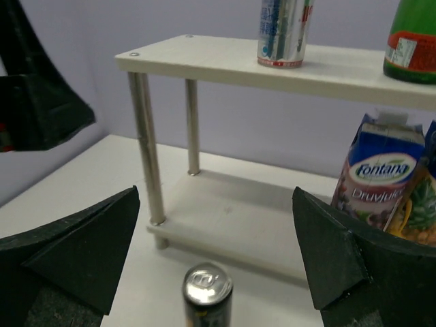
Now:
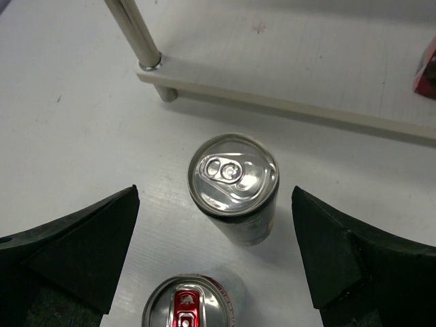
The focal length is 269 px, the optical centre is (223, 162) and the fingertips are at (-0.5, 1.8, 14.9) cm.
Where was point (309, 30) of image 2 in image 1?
[257, 215]
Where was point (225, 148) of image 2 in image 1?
[205, 269]
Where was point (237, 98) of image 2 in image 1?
[211, 250]
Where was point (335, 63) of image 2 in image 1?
[271, 236]
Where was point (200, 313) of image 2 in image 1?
out of view
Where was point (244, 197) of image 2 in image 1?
[212, 295]
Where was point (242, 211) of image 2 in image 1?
[211, 303]
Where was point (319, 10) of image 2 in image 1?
[264, 205]
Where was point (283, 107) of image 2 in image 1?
[239, 259]
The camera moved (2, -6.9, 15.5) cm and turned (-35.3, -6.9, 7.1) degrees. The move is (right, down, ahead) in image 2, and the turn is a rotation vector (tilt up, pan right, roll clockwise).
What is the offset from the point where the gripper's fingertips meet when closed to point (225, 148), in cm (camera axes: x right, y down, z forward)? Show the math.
Same point in image 1: (205, 269)
Lens distortion: small
With the camera's turn undone = (205, 269) rotated by (35.3, 6.9, -7.1) degrees = (241, 96)
Disparity in y = 96 - 148 = -52 px
Pixels from centre = 96 - 162 = -66 px
Depth = (focal length * move down - pixels from centre * move ahead) / disparity = (269 * (-6.9) - (-66) * 15.5) / (-52) = (-1856.1 - (-1023)) / (-52) = -833.1 / (-52) = 16.0 cm
Right of the camera = (x - centre x) * depth / focal length = (225 - 223) * 16.0 / 269 = 0.1 cm
Down from the camera = (y - centre y) * depth / focal length = (148 - 162) * 16.0 / 269 = -0.8 cm
From the fingertips = (right, down, depth) - fingertips = (0.1, -0.8, 16.0) - (-0.5, 1.8, 14.9) = (0.6, -2.6, 1.1) cm
If I closed now, would that point be between the fingertips? no
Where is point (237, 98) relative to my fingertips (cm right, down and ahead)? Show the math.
Same point in image 1: (211, 250)
Lens distortion: small
With the camera's turn undone = (211, 250) rotated by (35.3, 6.9, -7.1) degrees = (245, 78)
Disparity in y = 78 - 98 = -20 px
Pixels from centre = 78 - 162 = -84 px
Depth = (focal length * move down - pixels from centre * move ahead) / disparity = (269 * (-6.9) - (-84) * 15.5) / (-20) = (-1856.1 - (-1302)) / (-20) = -554.1 / (-20) = 27.7 cm
Right of the camera = (x - centre x) * depth / focal length = (237 - 223) * 27.7 / 269 = 1.4 cm
Down from the camera = (y - centre y) * depth / focal length = (98 - 162) * 27.7 / 269 = -6.6 cm
From the fingertips = (right, down, depth) - fingertips = (1.4, -6.6, 27.7) - (-0.5, 1.8, 14.9) = (1.9, -8.4, 12.8) cm
If I closed now, would that point be between the fingertips? no
